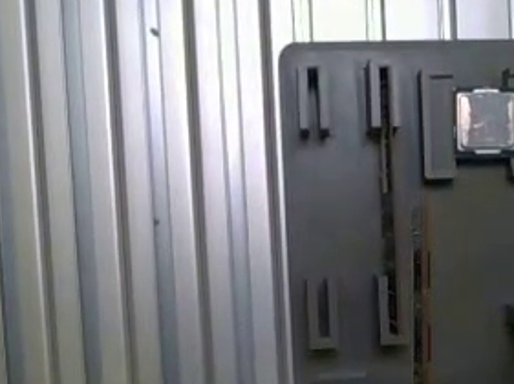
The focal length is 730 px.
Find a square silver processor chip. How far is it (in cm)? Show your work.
Location: (485, 116)
Opposite edges: (488, 88), (488, 156)
Apparent size = 156 - 88 = 68 px
True size ~ 3.5 cm
Depth = focal length * true size / apparent size = 730 * 3.5 / 68 = 37.6 cm
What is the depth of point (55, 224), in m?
0.373
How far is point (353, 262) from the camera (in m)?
0.382
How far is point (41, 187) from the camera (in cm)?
37.2
